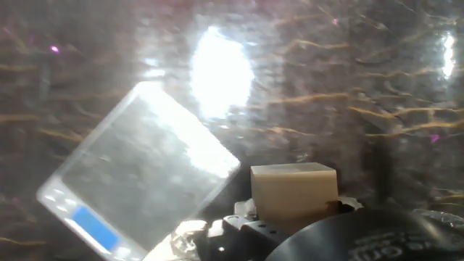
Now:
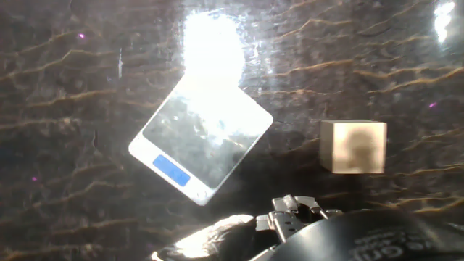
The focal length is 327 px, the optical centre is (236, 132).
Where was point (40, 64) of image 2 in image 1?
out of view
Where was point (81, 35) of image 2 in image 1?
out of view
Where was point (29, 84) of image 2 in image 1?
out of view
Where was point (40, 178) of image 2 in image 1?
out of view
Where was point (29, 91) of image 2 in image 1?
out of view
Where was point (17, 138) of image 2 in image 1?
out of view
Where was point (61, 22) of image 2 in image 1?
out of view
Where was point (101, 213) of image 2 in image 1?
out of view
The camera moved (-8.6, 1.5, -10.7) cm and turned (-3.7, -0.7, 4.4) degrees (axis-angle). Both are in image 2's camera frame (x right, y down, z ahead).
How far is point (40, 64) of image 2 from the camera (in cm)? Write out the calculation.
In image 1: out of view, so can't triangulate
Depth by eye ~ 35.3 cm
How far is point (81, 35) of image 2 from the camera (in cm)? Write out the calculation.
In image 1: out of view, so can't triangulate
Depth by eye ~ 35.1 cm
